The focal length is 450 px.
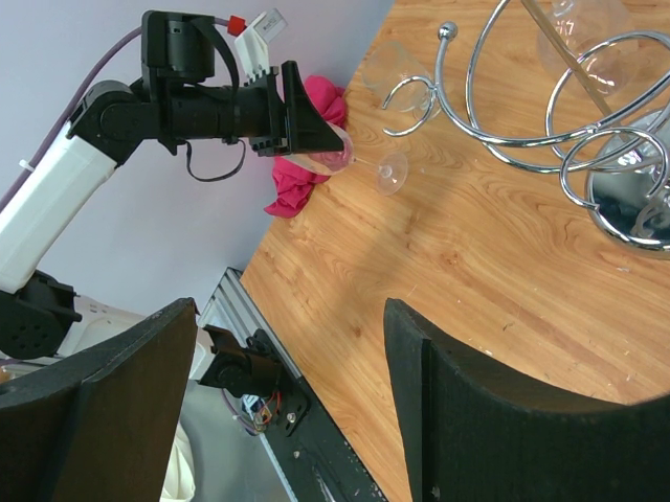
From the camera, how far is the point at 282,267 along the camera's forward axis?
82.3 cm

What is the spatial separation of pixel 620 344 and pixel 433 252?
23.2cm

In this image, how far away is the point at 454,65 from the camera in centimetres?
66.3

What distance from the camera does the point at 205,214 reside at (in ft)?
2.897

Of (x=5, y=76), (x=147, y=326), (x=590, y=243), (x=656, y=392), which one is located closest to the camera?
(x=147, y=326)

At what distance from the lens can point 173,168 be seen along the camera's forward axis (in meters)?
0.809

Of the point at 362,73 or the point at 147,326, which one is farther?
the point at 362,73

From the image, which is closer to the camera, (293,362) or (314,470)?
(314,470)

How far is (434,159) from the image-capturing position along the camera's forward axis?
0.637m

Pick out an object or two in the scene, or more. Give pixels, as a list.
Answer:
- rack (567, 139)

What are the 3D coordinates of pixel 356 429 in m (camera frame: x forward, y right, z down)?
(0.591, 0.027, 0.233)

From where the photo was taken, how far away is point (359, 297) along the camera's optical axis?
66.0cm

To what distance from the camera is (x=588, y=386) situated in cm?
42.1

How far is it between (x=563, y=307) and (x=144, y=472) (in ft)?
1.464

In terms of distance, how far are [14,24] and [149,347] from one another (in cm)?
73.4

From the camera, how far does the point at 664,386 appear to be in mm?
385

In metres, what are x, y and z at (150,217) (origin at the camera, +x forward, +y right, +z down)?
(0.827, -0.349, -0.064)

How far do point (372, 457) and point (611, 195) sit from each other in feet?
1.296
